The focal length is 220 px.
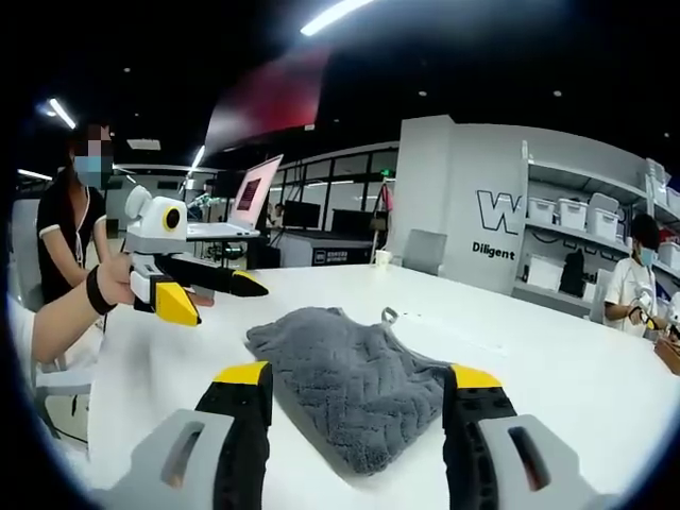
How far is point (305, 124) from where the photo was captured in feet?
1.642

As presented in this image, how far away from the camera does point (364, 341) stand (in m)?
0.258

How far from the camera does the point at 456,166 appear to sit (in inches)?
94.96

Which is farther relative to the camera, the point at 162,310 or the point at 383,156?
the point at 383,156

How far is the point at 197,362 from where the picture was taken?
21.5 centimetres

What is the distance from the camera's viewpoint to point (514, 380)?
0.808 feet

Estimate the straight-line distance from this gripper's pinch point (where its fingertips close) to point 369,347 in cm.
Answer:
12.3

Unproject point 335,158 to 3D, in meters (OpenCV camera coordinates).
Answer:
(-0.341, -2.247, 4.376)

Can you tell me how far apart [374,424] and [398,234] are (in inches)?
108.38

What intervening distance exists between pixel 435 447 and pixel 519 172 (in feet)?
9.339

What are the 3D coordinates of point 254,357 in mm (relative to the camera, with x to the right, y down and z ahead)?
(-129, 123, 263)

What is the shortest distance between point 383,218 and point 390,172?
1205 millimetres

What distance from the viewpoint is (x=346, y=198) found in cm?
418.4

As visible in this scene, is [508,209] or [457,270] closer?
[508,209]

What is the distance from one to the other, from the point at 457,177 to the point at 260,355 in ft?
9.401

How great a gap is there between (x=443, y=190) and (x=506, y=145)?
3.518 feet

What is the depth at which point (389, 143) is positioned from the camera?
137.81 inches

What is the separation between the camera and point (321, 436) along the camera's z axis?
0.527 feet

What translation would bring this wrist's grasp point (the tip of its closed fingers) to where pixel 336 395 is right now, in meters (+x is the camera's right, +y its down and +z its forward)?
(-0.024, 0.055, 0.039)

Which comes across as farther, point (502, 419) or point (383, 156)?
point (383, 156)

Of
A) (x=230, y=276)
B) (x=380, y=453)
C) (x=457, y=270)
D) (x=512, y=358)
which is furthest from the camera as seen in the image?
(x=457, y=270)

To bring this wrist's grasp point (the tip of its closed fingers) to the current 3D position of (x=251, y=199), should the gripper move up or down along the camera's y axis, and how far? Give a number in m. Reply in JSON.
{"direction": "up", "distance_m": 0.274}

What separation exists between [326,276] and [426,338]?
1.447 feet

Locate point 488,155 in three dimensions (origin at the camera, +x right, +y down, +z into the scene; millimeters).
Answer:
(1662, -1332, 2128)

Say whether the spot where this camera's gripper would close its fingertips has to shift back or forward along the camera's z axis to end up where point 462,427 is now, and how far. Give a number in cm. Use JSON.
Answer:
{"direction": "back", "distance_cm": 7.1}

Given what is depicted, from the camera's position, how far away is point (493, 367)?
0.291 metres

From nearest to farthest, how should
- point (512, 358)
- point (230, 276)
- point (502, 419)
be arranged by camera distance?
point (502, 419)
point (230, 276)
point (512, 358)
